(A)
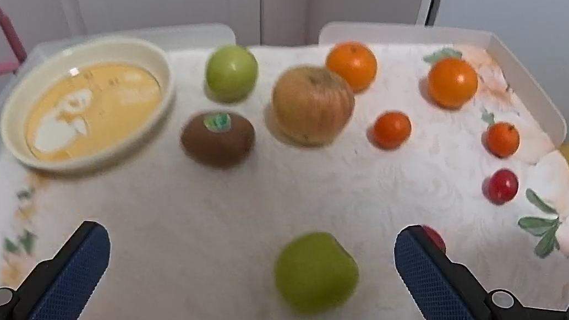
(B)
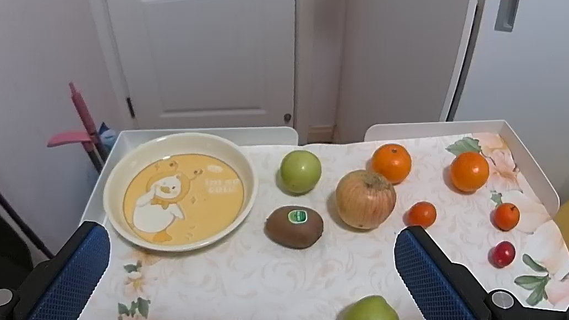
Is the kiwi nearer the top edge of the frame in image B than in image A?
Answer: no
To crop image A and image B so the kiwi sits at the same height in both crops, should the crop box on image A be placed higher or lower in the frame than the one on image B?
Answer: higher
